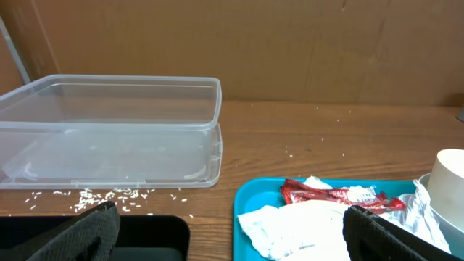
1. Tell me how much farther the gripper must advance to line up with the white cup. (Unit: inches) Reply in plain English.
The white cup lies ahead of the gripper tips, along the gripper axis, by 5.0 in.
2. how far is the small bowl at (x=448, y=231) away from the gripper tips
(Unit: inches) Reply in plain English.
The distance from the fingertips to the small bowl is 10.8 in.
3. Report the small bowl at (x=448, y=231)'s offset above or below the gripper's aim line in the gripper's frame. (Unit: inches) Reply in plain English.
For the arm to point straight at the small bowl at (x=448, y=231), its up/down shift in the gripper frame is 5.0 in down.
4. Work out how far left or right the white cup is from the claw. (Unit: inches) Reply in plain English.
The left/right displacement of the white cup relative to the tool tip is 8.9 in to the right.
